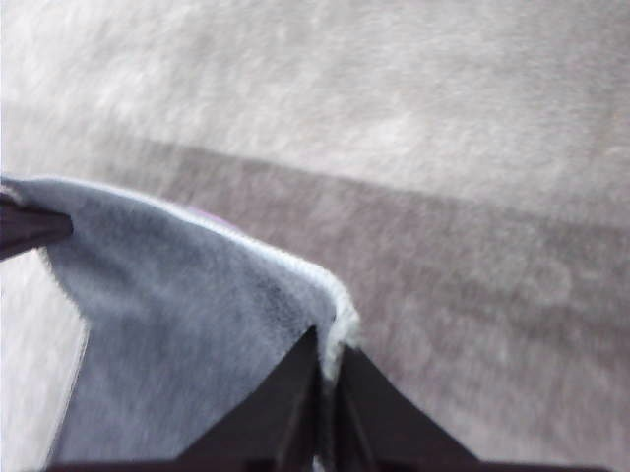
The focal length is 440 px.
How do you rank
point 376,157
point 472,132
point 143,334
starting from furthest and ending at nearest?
1. point 143,334
2. point 376,157
3. point 472,132

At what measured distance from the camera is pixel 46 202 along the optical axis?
21.0cm

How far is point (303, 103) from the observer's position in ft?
0.665

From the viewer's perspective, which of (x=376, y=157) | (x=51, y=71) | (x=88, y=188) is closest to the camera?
(x=376, y=157)

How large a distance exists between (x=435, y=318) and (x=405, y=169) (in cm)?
5.5

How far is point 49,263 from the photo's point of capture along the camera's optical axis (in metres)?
0.239

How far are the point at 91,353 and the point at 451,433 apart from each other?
0.735 ft

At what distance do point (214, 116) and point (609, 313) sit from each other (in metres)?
0.202

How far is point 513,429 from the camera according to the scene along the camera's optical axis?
0.129 meters

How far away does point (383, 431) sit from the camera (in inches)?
2.90

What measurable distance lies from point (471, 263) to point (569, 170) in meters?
0.039

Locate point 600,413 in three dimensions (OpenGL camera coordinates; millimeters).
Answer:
(73, -47, -118)

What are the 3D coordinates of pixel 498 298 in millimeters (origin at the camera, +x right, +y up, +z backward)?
(54, -20, -138)

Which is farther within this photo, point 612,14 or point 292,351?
point 612,14

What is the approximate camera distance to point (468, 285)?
0.472ft

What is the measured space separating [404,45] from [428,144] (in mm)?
44

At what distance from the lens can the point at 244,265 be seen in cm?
17.4

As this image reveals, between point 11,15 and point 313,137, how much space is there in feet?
1.721

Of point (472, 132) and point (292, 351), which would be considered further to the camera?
point (472, 132)

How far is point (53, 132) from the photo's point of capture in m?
0.373

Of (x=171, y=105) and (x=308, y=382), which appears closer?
(x=308, y=382)

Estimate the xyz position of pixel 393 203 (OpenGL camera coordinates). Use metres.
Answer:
(0.026, 0.012, -0.166)

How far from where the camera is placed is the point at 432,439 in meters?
0.072
